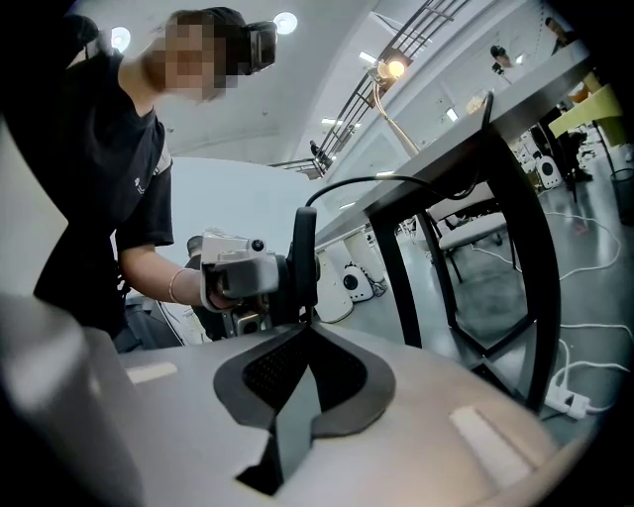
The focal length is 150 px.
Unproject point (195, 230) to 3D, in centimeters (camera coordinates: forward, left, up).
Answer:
(152.7, 141.7, 24.4)

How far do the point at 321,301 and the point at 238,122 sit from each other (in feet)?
19.85

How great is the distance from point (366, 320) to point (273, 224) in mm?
1583

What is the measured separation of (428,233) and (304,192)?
2067 mm

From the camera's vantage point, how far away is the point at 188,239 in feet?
4.78

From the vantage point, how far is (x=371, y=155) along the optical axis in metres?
3.65

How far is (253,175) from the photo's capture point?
6.632ft

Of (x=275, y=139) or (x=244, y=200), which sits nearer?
(x=244, y=200)

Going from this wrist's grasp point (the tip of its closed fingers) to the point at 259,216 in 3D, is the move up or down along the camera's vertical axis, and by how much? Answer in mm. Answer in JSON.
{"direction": "up", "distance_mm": 508}

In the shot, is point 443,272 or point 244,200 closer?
point 443,272

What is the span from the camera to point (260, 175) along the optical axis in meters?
2.07

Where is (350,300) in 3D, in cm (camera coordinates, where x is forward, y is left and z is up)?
(152.0, -38.6, -53.0)

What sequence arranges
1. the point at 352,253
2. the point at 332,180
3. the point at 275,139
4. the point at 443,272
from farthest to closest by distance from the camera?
1. the point at 275,139
2. the point at 332,180
3. the point at 352,253
4. the point at 443,272

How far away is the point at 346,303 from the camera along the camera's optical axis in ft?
4.80

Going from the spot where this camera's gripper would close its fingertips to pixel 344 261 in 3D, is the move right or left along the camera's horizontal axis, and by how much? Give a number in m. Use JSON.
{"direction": "right", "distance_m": 0.391}

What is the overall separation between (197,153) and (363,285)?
673.8 centimetres

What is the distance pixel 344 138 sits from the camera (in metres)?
3.55

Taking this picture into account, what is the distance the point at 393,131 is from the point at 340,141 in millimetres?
1699

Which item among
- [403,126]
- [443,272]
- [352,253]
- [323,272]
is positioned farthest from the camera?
[403,126]

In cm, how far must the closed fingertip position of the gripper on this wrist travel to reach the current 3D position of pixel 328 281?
138.5

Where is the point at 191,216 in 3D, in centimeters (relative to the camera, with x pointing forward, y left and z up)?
(154.0, 151.2, 42.3)

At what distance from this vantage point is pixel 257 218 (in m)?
1.90

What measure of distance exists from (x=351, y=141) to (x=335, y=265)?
3.11m

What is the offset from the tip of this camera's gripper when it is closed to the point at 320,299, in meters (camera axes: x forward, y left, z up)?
(1.347, -0.074, -0.437)

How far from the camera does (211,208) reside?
5.496ft

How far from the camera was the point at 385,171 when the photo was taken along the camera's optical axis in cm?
522.7

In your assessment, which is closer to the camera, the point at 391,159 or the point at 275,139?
the point at 391,159
